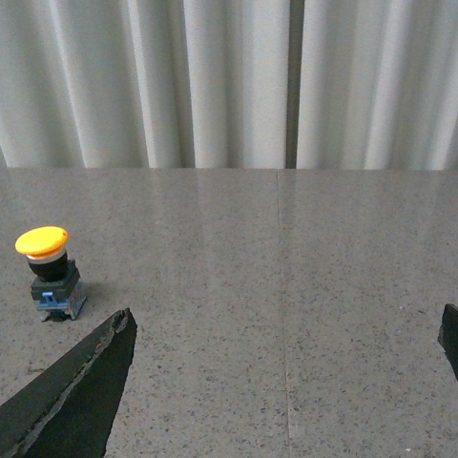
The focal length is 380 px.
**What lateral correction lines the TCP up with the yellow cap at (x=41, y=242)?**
It comes to 16.8 centimetres to the left.

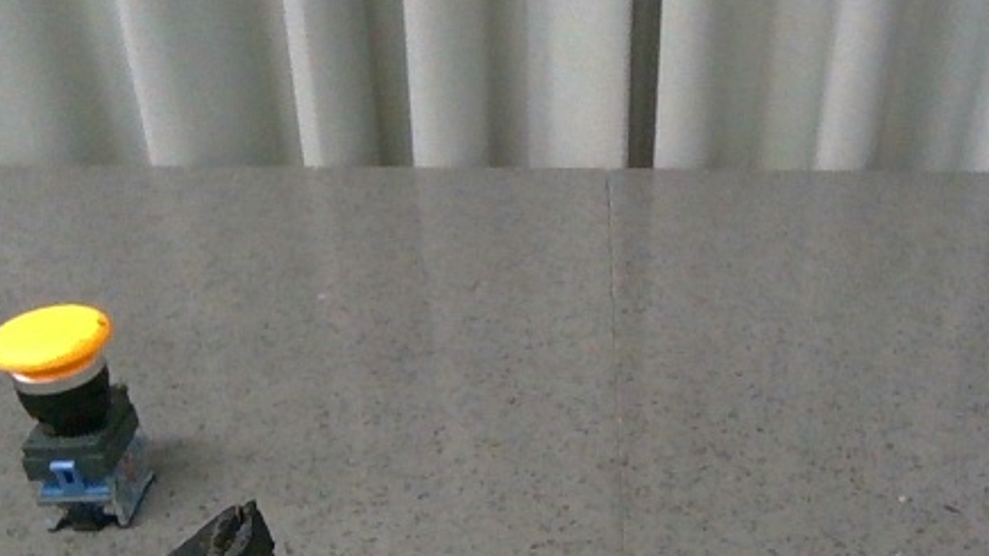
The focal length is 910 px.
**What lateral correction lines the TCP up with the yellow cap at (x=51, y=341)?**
It comes to 16.7 centimetres to the left.

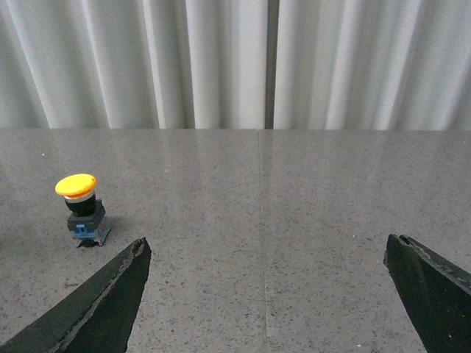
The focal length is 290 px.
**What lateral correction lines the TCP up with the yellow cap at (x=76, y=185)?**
It comes to 17.0 centimetres to the left.

